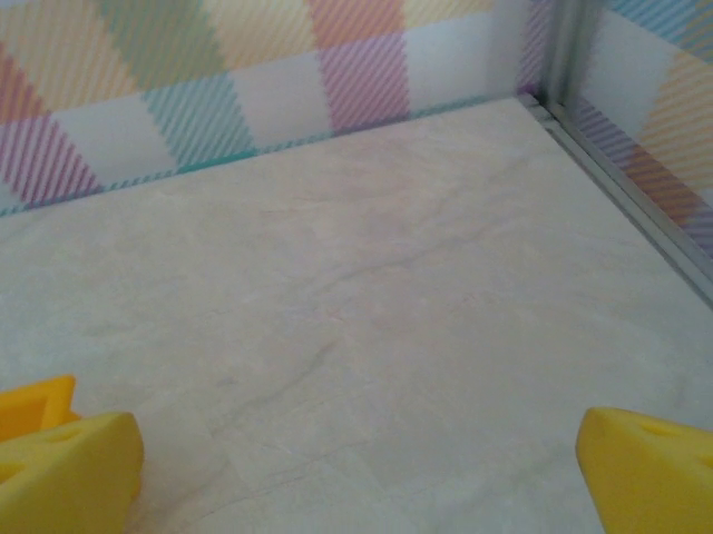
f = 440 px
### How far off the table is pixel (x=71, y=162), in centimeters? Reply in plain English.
It's 2.7 cm up.

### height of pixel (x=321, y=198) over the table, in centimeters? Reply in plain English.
Its height is 0.0 cm.

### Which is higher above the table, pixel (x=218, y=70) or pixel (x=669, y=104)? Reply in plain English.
It's pixel (x=218, y=70).

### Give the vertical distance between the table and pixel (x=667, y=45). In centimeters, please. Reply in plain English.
Its height is 7.0 cm.

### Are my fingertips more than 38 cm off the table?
Nope.

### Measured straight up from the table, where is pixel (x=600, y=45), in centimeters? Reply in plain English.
Its height is 4.2 cm.

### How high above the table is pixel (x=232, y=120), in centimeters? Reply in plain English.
Its height is 2.9 cm.

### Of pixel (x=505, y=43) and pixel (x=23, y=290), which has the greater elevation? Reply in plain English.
It's pixel (x=505, y=43).

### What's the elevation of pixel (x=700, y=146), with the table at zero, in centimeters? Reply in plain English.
It's 1.8 cm up.

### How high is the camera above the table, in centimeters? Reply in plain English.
The camera is at 25.4 cm.

